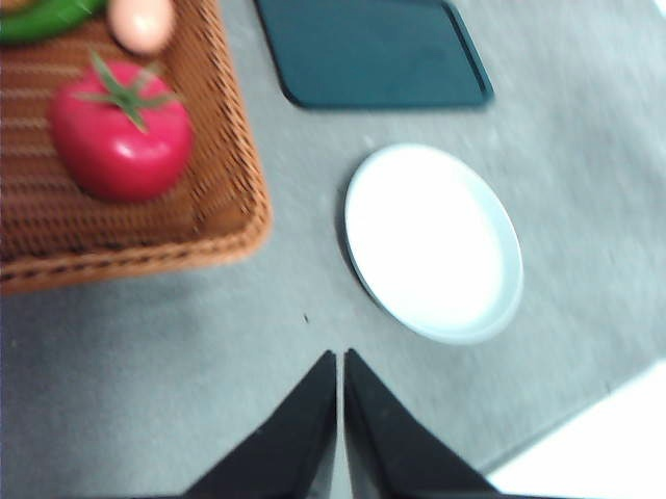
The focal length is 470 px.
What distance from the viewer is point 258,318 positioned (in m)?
0.34

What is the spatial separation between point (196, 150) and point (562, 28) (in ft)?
2.04

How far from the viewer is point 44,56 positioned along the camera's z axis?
33.1cm

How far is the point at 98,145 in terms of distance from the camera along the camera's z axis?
25.7 centimetres

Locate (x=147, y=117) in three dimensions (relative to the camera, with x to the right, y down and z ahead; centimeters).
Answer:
(-10.9, -7.5, 26.9)

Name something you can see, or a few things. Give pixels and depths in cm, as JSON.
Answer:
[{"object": "basket", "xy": [224, 208], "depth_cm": 31.7}, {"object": "tomato", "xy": [120, 129], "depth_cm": 25.9}, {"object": "green vegetable", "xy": [42, 16], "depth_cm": 31.6}, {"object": "pale oval fruit", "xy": [141, 21], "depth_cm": 33.7}]

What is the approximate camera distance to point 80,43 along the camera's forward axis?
34.7cm

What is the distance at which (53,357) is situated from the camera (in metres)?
0.28

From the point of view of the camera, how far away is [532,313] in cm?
46.1

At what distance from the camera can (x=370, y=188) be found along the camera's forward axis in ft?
1.38

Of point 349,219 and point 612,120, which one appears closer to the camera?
point 349,219

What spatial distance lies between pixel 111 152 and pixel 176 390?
0.15 metres

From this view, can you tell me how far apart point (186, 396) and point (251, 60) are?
0.954ft

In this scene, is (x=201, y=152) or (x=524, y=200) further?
(x=524, y=200)

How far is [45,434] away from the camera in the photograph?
26.2 centimetres

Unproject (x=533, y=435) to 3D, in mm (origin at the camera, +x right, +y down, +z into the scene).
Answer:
(165, 160, 408)

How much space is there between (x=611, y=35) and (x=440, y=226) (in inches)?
22.76

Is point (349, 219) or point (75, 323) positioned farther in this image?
point (349, 219)
